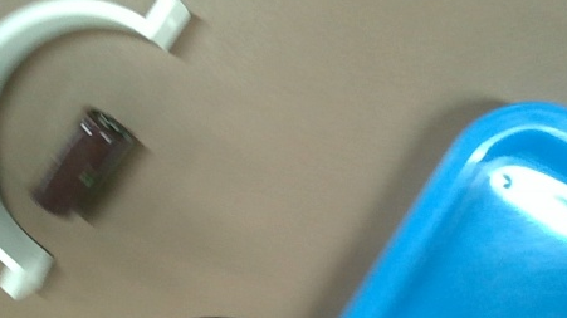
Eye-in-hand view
Which half of the photo would a careless crop have to discard to lose the white curved bracket, right or left? Answer: left
Would a gripper nudging the dark brown capacitor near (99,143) straight to the image's vertical midline push it left or right? Answer: right
If the image were flipped top to bottom before planning, on which side, left or right, would the dark brown capacitor appear? Answer: left
